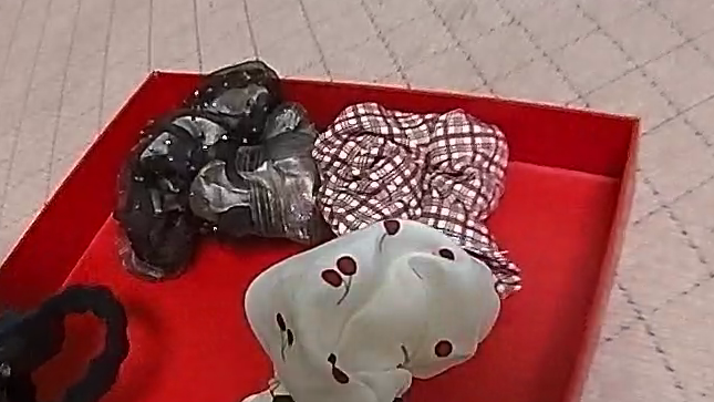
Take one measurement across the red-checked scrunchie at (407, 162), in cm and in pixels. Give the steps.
Physical size: about 7.0 cm
Edge pixels: (314, 144), (496, 209)
Apparent size = sqrt((496 - 314)^2 + (209 - 144)^2) = 193 px
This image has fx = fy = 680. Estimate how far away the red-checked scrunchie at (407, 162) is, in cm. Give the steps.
Distance from the camera = focal length * physical size / apparent size = 680 * 7.0 / 193 = 24.7 cm
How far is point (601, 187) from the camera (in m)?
0.249
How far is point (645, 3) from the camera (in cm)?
30.8
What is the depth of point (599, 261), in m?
0.231
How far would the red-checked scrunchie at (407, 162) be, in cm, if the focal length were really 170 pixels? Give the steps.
Distance from the camera = focal length * physical size / apparent size = 170 * 7.0 / 193 = 6.2 cm
